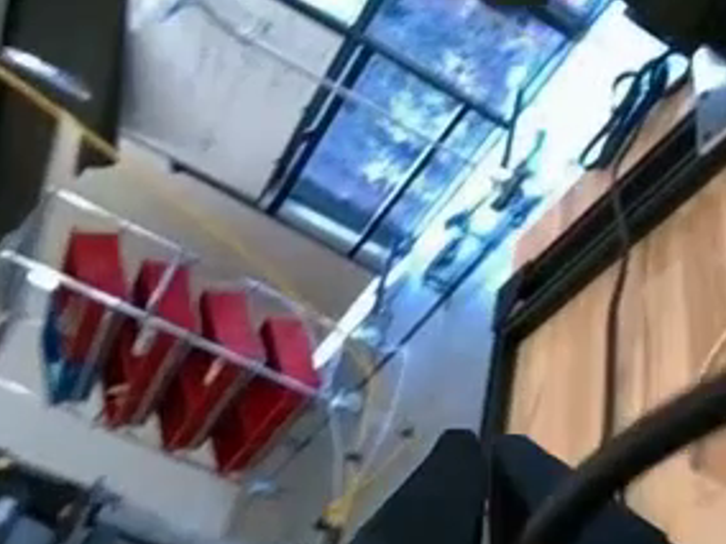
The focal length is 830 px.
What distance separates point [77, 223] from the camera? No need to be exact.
Depth: 3.90 meters.
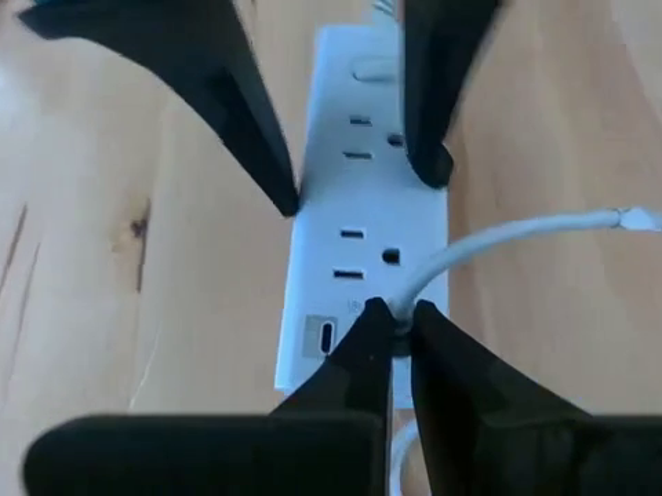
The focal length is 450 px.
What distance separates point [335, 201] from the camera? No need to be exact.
Depth: 0.13 meters.
